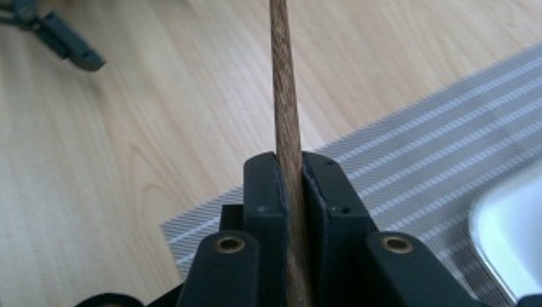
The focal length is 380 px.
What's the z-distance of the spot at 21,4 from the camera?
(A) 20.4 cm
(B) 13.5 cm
(A)
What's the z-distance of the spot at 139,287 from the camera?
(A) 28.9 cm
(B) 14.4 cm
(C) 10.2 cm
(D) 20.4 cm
(D)
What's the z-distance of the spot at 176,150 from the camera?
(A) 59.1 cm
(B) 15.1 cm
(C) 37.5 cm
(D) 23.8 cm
(D)
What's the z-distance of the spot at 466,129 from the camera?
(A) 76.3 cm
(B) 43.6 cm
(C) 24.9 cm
(C)
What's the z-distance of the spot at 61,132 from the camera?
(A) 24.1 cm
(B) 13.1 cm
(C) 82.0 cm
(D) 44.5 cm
(A)
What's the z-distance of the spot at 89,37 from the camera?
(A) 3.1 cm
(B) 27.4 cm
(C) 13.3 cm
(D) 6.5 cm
(B)
